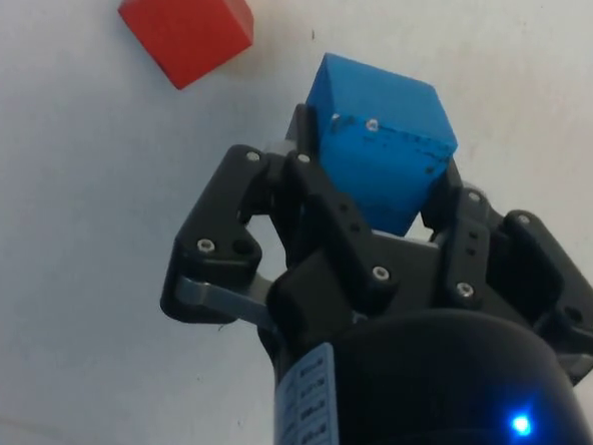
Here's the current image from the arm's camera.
Report the depth value at the point at (72, 235). Roughly is fine. Answer: around 44 cm
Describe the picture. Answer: A black robotic gripper holds a blue block above a pale surface, with a red block lying nearby at the top left.
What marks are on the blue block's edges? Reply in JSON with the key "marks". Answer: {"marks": "small worn or scuffed spots"}
Which object has the greater depth, point (591, 175) or point (219, 365)? Answer: point (219, 365)
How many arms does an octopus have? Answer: Eight
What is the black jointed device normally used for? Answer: Gripping and holding objects
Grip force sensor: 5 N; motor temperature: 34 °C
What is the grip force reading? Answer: 5 N
what's the real distance the point at (72, 235) to point (226, 107)
Roughly is fine. Answer: around 15 cm
